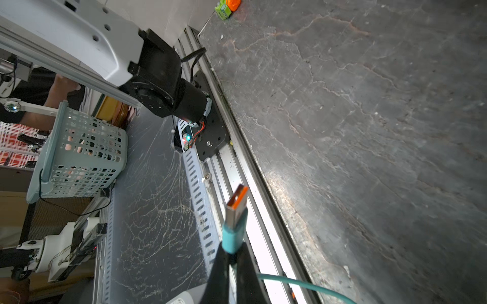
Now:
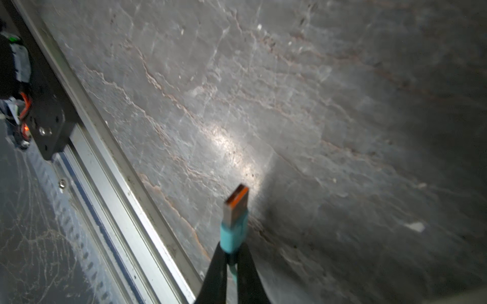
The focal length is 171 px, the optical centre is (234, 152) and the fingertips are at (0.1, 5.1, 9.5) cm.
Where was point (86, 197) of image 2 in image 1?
[220, 188]
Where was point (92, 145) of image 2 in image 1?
[235, 157]
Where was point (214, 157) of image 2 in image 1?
[332, 178]
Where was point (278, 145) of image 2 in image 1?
[383, 178]
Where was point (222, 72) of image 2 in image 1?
[346, 131]
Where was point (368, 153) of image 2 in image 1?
[454, 193]
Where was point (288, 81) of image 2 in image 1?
[394, 143]
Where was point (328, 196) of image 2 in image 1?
[421, 215]
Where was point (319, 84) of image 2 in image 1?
[417, 148]
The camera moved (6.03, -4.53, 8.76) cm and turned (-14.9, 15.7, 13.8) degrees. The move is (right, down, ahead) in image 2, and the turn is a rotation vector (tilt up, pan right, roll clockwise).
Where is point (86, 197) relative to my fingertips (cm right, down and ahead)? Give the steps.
Same point in image 1: (220, 188)
Lens distortion: small
Without the rotation = (220, 188) rotated by (14.9, -15.7, -13.8) degrees = (176, 152)
Disparity in x = 176 - 86 = 90 px
Pixels from centre = 176 - 234 = -58 px
Depth = (focal length × move right - pixels from centre × move ahead) / disparity = (171 × 6.03 - (-58) × 8.76) / 90 = (1031.13 - (-508.08)) / 90 = 1539.21 / 90 = 17.1 cm
Right of the camera ≈ -14.9 cm
Down from the camera ≈ 4.2 cm
Offset = (right, down, depth) - fingertips = (-14.9, 4.2, 17.1) - (0.1, 5.1, 9.5) = (-15.0, -0.9, 7.6) cm
Between the fingers? no
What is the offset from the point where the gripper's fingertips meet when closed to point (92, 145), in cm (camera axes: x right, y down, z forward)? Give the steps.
Same point in image 1: (235, 157)
Lens distortion: small
Without the rotation = (235, 157) rotated by (14.9, -15.7, -13.8) degrees = (182, 117)
Disparity in x = 182 - 92 = 90 px
Pixels from centre = 182 - 234 = -52 px
Depth = (focal length × move right - pixels from centre × move ahead) / disparity = (171 × 6.03 - (-52) × 8.76) / 90 = (1031.13 - (-455.52)) / 90 = 1486.65 / 90 = 16.5 cm
Right of the camera = (x - centre x) × depth / focal length = (92 - 234) × 16.5 / 171 = -13.7 cm
Down from the camera = (y - centre y) × depth / focal length = (145 - 152) × 16.5 / 171 = -0.7 cm
Offset = (right, down, depth) - fingertips = (-13.7, -0.7, 16.5) - (0.1, 5.1, 9.5) = (-13.8, -5.8, 7.0) cm
Between the fingers? no
